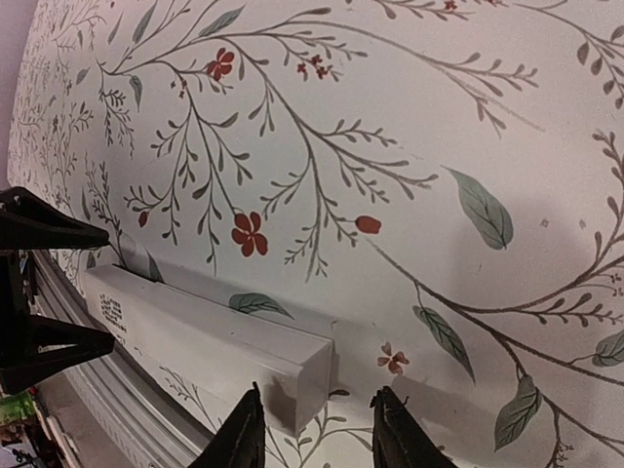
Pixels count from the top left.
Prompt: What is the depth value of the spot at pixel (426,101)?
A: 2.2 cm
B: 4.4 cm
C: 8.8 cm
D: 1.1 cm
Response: C

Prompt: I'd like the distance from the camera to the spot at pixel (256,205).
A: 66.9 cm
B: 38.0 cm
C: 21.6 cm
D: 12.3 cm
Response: D

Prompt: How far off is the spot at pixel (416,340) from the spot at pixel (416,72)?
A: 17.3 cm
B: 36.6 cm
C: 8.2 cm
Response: C

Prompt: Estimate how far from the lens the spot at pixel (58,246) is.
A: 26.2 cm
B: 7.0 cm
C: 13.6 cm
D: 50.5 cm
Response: C

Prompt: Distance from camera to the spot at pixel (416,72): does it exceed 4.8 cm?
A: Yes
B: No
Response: A

